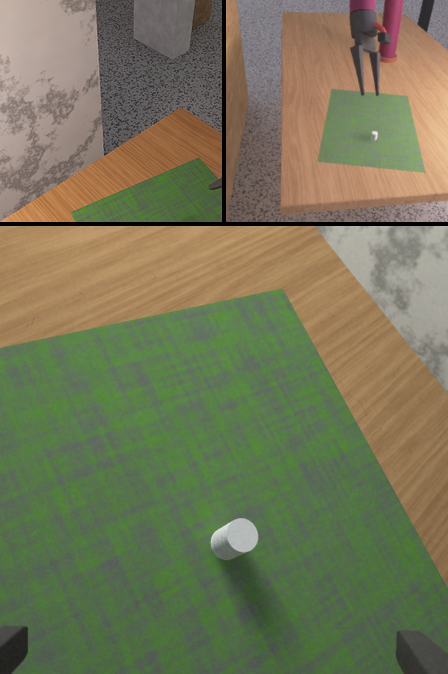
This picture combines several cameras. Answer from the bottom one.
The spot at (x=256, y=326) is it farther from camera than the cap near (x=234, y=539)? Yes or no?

Yes.

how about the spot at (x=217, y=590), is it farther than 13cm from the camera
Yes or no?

Yes.

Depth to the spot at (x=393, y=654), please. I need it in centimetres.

26.6

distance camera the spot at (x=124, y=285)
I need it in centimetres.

28.3

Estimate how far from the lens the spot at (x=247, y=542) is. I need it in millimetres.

235

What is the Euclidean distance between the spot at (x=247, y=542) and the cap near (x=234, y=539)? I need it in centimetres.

0.6

